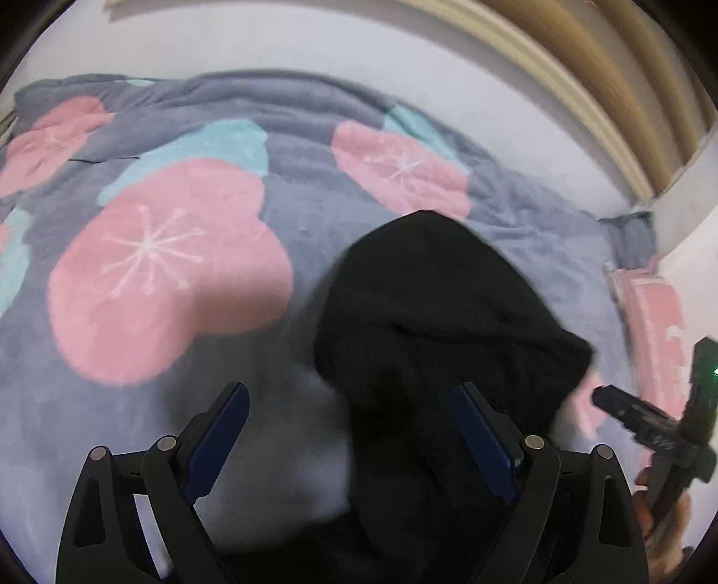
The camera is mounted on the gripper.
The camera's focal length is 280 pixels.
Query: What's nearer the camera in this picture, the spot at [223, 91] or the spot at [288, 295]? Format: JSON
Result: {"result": "spot at [288, 295]"}
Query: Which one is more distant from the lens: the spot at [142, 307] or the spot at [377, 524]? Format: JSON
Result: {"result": "spot at [142, 307]"}
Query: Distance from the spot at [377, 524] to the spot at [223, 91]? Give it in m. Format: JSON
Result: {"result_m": 0.518}
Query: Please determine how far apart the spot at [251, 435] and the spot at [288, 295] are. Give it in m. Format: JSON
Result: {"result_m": 0.109}
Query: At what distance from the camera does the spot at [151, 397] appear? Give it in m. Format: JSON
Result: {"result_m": 0.141}
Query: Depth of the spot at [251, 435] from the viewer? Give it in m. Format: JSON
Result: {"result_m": 0.161}
